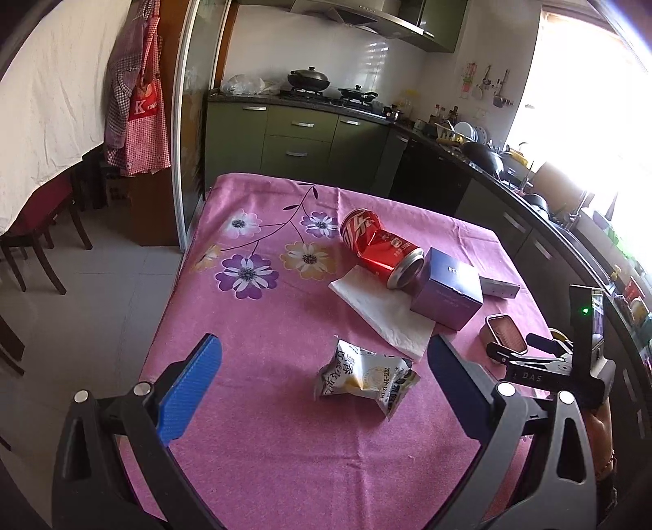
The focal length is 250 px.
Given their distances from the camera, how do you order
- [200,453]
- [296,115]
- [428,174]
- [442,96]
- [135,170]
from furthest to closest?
1. [442,96]
2. [296,115]
3. [428,174]
4. [135,170]
5. [200,453]

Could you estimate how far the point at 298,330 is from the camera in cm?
24.1

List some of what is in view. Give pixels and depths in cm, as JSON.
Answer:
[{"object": "crumpled white snack wrapper", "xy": [365, 377], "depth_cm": 18.2}, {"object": "pink flowered tablecloth", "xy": [261, 408], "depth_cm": 17.4}, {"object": "cluttered counter", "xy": [530, 196], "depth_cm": 84.2}, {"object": "white napkin", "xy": [383, 312], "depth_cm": 27.1}, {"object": "dented red can", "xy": [381, 251], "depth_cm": 29.1}, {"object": "purple box", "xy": [446, 294], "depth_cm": 25.8}]

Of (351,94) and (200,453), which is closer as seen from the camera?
(200,453)

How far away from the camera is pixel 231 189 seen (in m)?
0.400

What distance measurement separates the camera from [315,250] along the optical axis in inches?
13.44

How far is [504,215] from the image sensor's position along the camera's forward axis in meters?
0.799

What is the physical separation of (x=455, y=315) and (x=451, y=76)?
7.173 ft

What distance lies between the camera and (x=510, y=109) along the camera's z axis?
105.9 cm

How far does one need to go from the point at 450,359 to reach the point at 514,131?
5.947ft

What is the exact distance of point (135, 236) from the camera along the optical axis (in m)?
1.234

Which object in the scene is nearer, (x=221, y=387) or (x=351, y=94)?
(x=221, y=387)

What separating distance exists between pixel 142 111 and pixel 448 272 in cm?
117.2

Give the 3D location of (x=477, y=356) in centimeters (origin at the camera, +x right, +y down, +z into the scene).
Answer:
(19.1, 11.2, 25.4)

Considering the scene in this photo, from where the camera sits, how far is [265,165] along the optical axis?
1596 millimetres

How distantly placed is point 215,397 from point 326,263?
210mm

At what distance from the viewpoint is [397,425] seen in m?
0.182

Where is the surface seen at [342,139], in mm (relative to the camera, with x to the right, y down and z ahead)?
(129, -883, 1581)
